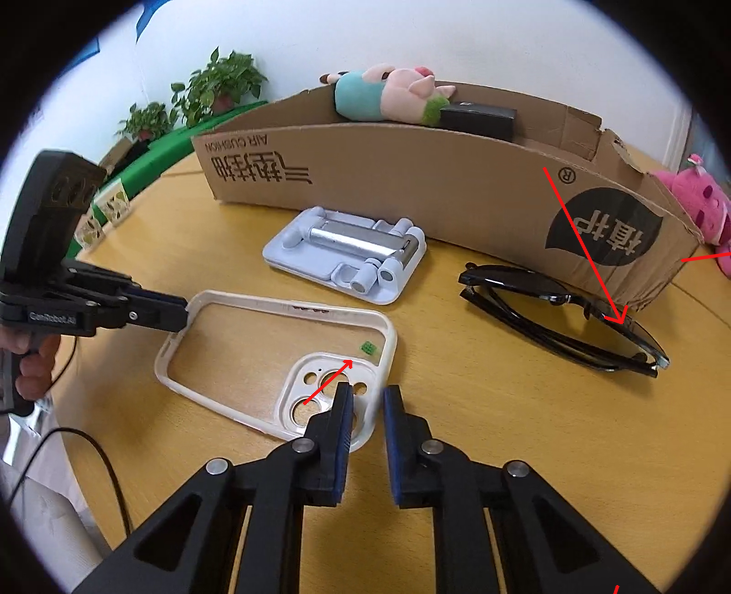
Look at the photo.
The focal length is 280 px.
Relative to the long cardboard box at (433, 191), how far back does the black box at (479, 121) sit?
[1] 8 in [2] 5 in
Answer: [2] 5 in
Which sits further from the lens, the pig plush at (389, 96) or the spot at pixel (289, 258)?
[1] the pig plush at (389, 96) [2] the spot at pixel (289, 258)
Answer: [1] the pig plush at (389, 96)
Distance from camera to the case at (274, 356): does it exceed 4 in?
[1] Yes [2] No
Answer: [1] Yes
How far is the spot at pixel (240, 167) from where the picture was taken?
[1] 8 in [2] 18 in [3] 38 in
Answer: [1] 8 in
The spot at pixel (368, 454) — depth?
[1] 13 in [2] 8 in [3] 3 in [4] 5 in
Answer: [4] 5 in
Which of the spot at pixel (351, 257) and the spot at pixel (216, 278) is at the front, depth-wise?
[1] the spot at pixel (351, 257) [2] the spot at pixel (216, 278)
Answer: [1] the spot at pixel (351, 257)
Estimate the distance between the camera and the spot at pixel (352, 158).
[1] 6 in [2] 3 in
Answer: [1] 6 in
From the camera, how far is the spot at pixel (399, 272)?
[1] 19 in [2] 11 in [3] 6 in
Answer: [3] 6 in
